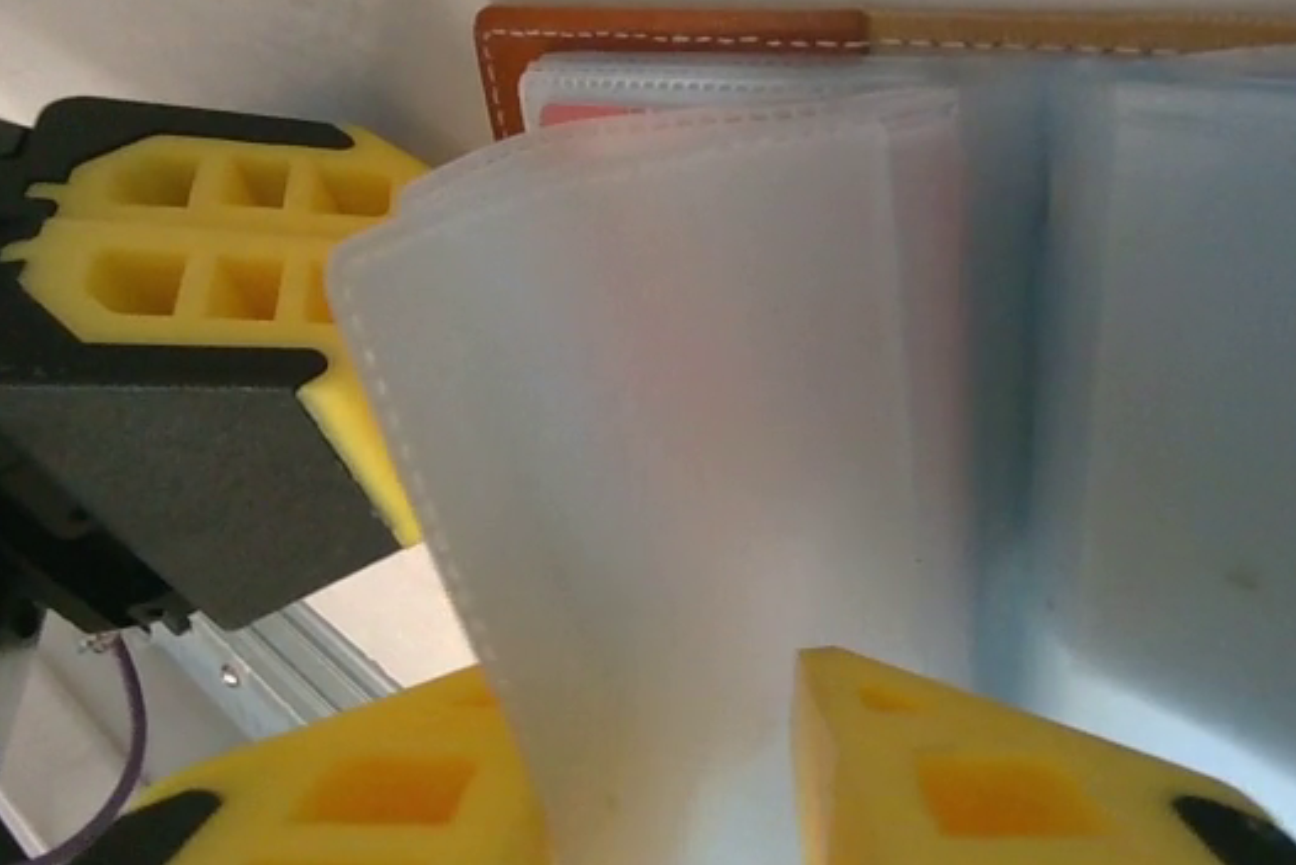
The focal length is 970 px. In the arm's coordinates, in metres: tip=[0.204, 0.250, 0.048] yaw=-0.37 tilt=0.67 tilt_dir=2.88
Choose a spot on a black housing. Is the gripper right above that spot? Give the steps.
Black housing: pixel (178, 471)
Spot straight below the gripper: (691, 688)
Offset right in the image ≈ -0.069 m
Offset up in the image ≈ 0.001 m
Image right, in the arm's axes = (cos(yaw), sin(yaw)) = (cos(-0.37), sin(-0.37)) = (0.932, -0.362)
Image up, in the arm's axes = (-sin(yaw), cos(yaw)) = (0.362, 0.932)
Move = offset right · image right + offset up · image up = -0.069 · (0.932, -0.362) + 0.001 · (0.362, 0.932) = (-0.064, 0.026) m
Goal = tip + move = (0.204, 0.250) + (-0.064, 0.026) = (0.140, 0.276) m
Distance to move = √((-0.064)² + 0.026²) = 0.069 m
Lined up (within 0.02 m)? 0.069 ≥ 0.02, so no
